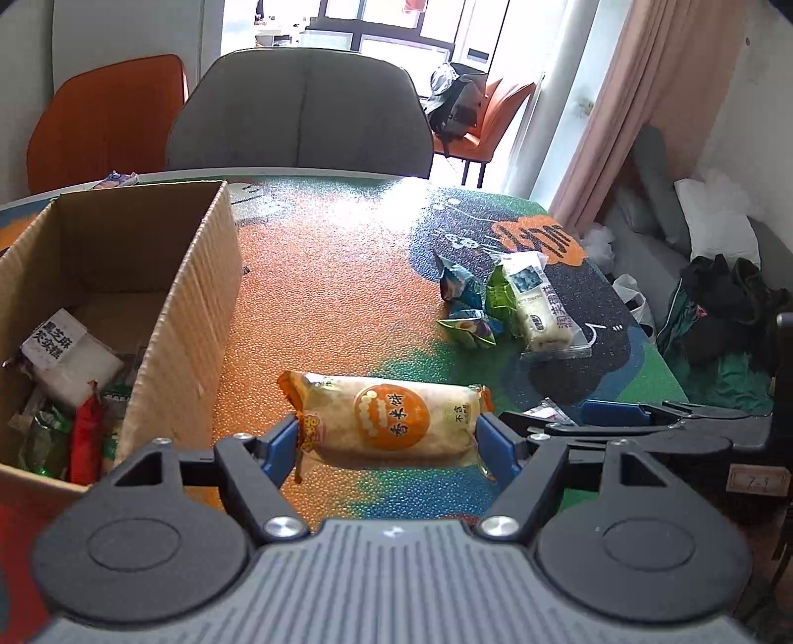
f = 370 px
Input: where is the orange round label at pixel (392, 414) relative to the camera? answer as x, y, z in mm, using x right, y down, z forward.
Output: (0, 31, 137)
